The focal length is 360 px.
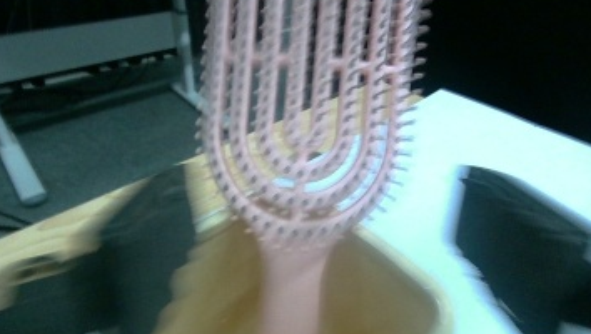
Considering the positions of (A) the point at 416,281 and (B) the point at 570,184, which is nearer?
(A) the point at 416,281

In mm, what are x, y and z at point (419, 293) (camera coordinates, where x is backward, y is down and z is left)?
(-112, 39, -39)

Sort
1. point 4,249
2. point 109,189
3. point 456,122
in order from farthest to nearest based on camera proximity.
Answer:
1. point 109,189
2. point 456,122
3. point 4,249

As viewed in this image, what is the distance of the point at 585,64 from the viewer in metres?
0.595

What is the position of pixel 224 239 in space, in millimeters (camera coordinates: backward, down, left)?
(-135, 27, 27)

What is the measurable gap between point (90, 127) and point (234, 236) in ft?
5.176

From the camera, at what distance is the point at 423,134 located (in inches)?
15.83

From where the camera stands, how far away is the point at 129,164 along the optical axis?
1309mm

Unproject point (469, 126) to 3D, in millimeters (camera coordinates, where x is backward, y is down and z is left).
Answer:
(-425, -48, -203)

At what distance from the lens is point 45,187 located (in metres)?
1.184

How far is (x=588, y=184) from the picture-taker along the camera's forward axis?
350 millimetres

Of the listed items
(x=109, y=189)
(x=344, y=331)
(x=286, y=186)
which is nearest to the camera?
(x=286, y=186)

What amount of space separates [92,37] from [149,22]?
22.4cm

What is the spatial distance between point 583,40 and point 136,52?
1.453 meters

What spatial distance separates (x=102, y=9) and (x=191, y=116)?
54.9 centimetres

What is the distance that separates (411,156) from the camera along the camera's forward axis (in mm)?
368

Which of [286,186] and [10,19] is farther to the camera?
[10,19]

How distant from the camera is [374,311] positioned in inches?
5.25

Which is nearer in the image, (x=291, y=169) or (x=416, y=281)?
(x=291, y=169)

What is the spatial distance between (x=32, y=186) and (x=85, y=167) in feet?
0.598

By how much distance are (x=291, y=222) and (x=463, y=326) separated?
0.189 metres

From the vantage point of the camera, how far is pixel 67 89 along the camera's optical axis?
1.699 m

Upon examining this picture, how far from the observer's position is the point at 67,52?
1319 mm
